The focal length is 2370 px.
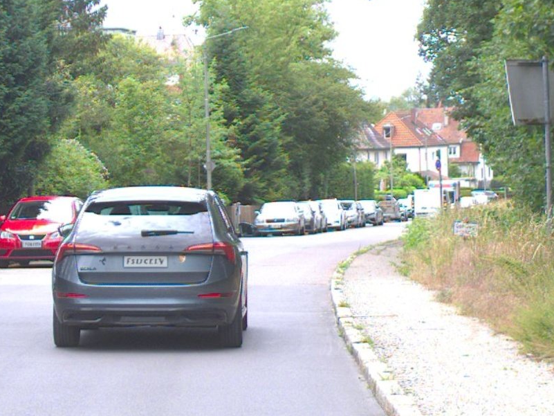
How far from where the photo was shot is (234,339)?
821 inches

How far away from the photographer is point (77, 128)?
60.3 metres

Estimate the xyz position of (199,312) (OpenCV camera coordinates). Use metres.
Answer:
(-0.67, 0.89, 20.43)

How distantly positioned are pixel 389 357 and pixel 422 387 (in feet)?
8.70

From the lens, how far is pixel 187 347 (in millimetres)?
22042

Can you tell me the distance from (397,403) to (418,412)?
156cm

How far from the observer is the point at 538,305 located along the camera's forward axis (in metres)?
21.8

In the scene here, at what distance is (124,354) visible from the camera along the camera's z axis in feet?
68.9

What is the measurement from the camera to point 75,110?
2342 inches

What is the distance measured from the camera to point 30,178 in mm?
57078

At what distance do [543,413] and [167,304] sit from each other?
257 inches

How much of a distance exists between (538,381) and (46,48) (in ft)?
116

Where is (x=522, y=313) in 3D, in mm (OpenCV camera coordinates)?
(2277, 976, 22122)

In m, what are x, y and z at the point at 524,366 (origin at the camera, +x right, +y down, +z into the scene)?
(1.89, 1.21, 18.28)

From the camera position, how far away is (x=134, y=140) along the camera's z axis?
74442 millimetres

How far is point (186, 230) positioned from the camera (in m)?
20.6
